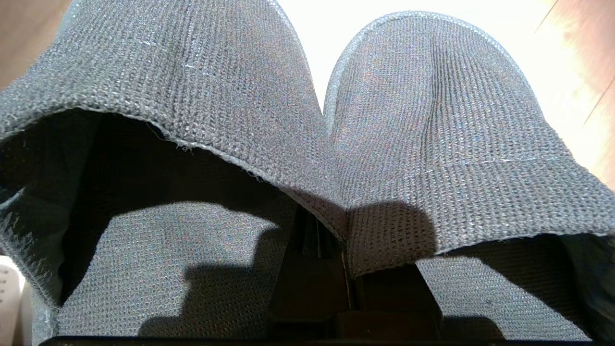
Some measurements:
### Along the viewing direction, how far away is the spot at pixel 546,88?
0.626 m from the camera.

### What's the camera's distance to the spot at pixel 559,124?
Maybe 0.626 m.

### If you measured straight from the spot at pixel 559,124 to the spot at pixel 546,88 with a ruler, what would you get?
Just about 0.078 m.

